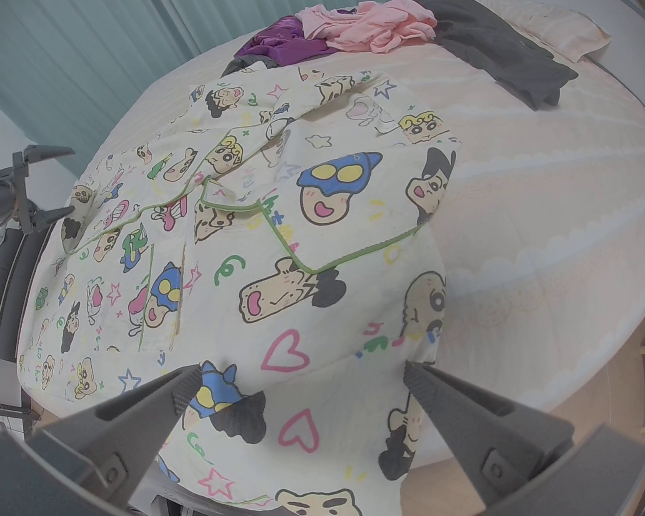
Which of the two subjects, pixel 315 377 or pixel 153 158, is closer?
pixel 315 377

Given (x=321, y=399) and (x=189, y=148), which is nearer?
(x=321, y=399)

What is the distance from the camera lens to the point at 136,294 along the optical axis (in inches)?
5.48

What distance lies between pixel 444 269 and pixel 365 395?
7.6 cm

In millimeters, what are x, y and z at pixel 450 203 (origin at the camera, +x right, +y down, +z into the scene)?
(84, -35, 130)

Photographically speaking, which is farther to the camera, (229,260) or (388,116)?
(388,116)

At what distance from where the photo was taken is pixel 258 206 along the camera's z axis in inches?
5.33

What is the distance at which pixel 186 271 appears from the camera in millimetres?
138

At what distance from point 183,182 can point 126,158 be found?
0.229 meters

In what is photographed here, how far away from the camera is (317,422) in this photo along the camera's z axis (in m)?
0.087

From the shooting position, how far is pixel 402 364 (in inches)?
3.66

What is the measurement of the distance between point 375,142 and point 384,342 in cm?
15.3

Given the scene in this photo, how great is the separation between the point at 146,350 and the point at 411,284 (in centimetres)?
17.6

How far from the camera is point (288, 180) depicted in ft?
0.425

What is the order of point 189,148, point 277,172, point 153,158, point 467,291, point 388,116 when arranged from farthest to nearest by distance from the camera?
1. point 153,158
2. point 189,148
3. point 388,116
4. point 277,172
5. point 467,291

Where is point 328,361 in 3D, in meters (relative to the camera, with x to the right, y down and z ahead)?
(0.004, 0.050, 0.099)

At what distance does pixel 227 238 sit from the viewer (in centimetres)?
13.6

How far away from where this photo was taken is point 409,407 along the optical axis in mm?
86

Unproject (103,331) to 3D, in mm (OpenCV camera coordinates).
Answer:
(-193, 66, 128)

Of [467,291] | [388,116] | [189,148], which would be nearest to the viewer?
[467,291]

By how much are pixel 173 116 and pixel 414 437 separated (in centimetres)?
55.4

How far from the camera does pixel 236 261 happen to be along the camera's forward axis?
0.416 ft

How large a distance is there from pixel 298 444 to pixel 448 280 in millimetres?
114
